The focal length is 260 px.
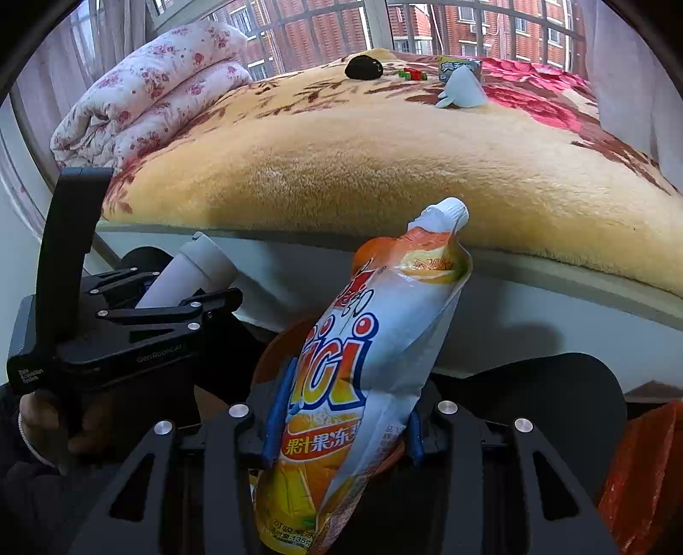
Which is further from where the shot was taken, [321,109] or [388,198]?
[321,109]

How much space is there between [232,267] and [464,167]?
17.2 centimetres

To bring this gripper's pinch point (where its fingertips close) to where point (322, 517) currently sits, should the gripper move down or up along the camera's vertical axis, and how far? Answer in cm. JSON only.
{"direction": "down", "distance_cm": 4.1}

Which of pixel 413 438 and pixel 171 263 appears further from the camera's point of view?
pixel 171 263

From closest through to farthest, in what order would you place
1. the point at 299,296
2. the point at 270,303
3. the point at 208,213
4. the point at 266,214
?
the point at 266,214 → the point at 208,213 → the point at 299,296 → the point at 270,303

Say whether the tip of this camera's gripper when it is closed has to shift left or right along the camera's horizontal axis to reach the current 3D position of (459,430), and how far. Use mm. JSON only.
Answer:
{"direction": "right", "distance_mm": 33}

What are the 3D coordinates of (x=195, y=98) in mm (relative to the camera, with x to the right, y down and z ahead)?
(-389, -520, 457)

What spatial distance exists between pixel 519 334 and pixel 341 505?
296mm

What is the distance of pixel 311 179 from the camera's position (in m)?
0.172

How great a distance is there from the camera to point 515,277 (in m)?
0.180

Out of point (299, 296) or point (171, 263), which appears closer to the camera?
point (171, 263)

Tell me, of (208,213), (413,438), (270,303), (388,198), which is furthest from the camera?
(270,303)

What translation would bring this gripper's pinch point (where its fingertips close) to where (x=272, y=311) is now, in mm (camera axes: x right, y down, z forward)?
(-137, -8, 361)

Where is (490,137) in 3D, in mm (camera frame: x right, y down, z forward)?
(113, -123, 152)

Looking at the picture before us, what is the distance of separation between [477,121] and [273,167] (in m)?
0.194

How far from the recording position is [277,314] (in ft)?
1.624

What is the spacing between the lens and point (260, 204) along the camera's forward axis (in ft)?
0.637

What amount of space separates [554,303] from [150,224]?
1.598 feet

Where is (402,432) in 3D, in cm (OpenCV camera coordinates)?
(2.0, 4.6, 7.9)

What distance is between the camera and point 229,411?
0.245ft

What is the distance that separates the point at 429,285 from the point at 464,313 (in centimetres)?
22.6

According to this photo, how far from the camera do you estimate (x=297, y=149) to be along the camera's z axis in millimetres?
183

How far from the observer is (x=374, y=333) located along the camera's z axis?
79 mm

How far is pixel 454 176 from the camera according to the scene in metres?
0.137

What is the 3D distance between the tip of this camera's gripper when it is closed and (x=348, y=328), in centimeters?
5.2

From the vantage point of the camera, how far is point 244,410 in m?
0.076

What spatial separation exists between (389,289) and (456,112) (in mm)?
289
